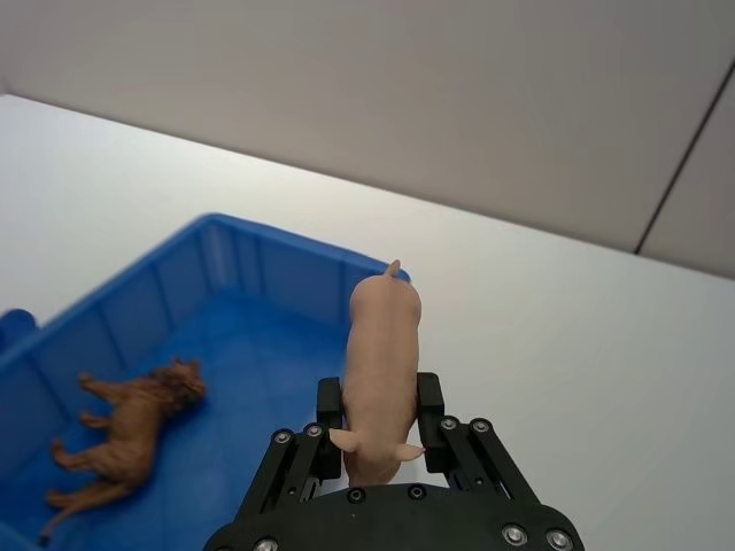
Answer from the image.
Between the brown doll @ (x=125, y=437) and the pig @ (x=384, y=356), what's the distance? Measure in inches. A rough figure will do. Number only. 7
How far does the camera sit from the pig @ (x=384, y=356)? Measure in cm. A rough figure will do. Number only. 17
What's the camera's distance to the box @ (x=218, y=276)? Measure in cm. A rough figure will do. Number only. 38
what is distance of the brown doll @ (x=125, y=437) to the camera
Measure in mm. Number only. 253
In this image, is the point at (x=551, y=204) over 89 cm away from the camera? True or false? False.
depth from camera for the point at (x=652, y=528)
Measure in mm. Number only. 258
